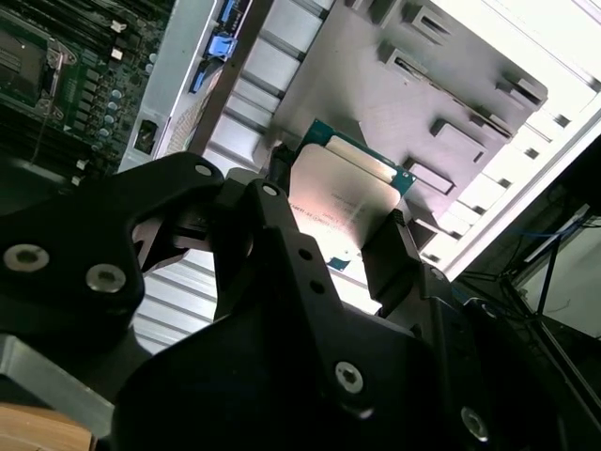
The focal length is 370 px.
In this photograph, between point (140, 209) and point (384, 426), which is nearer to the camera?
point (384, 426)

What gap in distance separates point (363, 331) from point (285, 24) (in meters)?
0.30

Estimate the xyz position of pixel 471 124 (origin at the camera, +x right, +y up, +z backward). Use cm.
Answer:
(16.9, 9.6, -36.2)

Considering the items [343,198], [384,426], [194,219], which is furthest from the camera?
[343,198]

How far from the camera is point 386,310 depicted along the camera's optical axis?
5.05 inches

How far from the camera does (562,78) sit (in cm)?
35.0

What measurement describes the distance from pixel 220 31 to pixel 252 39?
129 millimetres

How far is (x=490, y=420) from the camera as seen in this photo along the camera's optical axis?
0.07 metres

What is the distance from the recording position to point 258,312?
0.08 m

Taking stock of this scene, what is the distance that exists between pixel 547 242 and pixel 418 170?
1.00m

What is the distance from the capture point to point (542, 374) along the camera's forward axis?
0.311 feet

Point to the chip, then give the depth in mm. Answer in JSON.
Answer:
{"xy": [347, 201], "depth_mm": 152}

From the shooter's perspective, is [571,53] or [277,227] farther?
[571,53]

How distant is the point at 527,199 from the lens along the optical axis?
41.4cm

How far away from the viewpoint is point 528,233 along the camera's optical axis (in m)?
1.35

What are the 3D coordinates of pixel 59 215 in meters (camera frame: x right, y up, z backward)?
(-0.048, 0.001, -0.075)

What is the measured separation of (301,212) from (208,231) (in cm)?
4.7

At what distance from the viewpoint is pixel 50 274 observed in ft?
0.21
